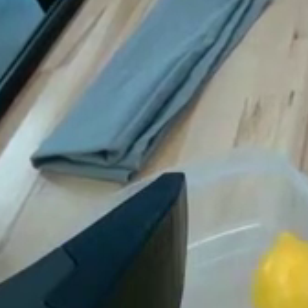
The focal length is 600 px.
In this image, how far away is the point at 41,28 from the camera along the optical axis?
690 mm

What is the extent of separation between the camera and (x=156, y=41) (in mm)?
544

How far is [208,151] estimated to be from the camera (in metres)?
0.435

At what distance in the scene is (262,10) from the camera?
53.2 centimetres

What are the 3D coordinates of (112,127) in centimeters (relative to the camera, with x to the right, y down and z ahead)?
(-3.0, -2.1, 46.4)

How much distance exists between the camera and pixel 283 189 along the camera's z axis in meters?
0.342

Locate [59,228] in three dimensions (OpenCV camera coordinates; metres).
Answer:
(-0.066, 0.052, 0.452)

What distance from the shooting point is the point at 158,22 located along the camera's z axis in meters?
0.571

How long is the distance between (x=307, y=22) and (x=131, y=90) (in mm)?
159

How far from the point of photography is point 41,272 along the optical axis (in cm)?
7.2

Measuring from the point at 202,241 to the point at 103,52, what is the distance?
297 mm

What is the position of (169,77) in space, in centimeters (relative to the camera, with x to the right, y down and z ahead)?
(1.4, -6.3, 48.5)

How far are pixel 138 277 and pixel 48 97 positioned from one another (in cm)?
54.0

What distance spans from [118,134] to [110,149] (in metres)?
0.013

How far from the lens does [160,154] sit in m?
0.455

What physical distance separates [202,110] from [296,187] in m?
0.165

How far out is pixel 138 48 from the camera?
550 millimetres
